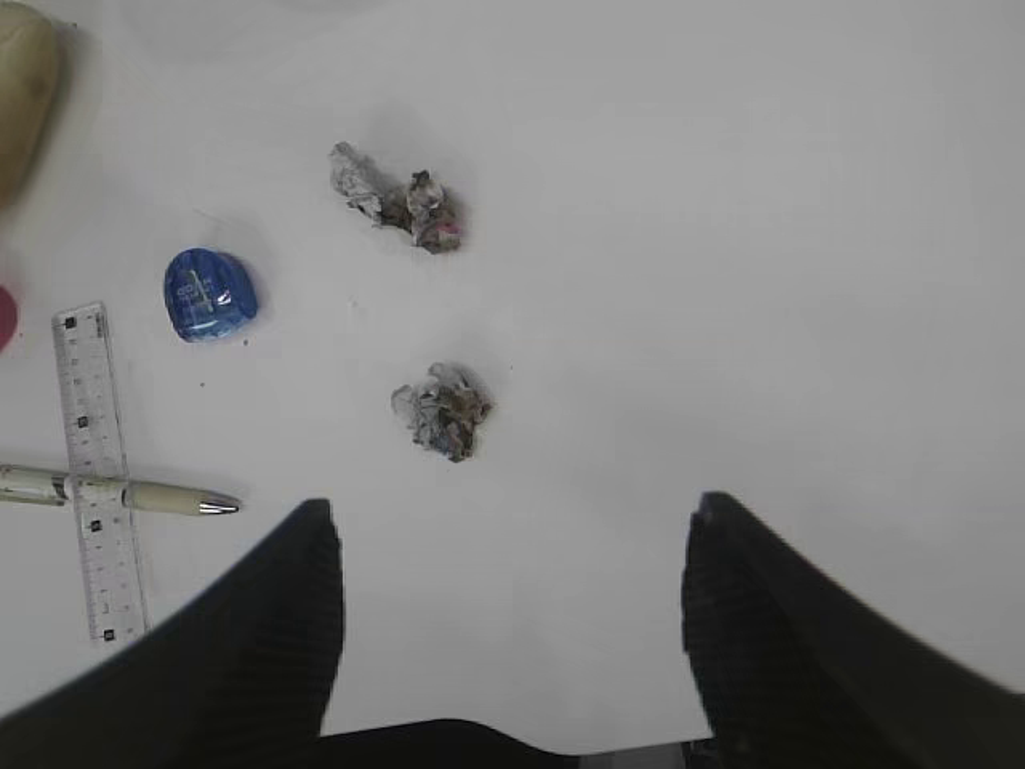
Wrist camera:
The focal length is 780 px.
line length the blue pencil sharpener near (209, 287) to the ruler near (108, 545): 13.5 cm
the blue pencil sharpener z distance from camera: 36.0 cm
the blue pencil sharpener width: 3.9 cm
